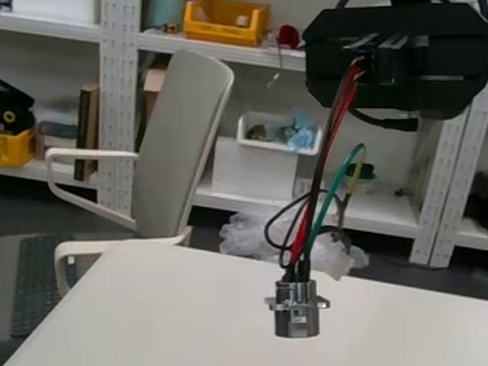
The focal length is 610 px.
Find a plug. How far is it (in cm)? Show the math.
Location: (297, 309)
Opposite edges: (297, 282), (299, 337)
Size in the image = sqrt((299 - 297)^2 + (337 - 282)^2) = 55 px
Actual size ≈ 2.9 cm
Depth = focal length * actual size / size in the image = 610 * 2.9 / 55 = 32.2 cm
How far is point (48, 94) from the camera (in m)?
3.078
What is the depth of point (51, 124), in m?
2.772
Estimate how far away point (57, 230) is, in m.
2.794
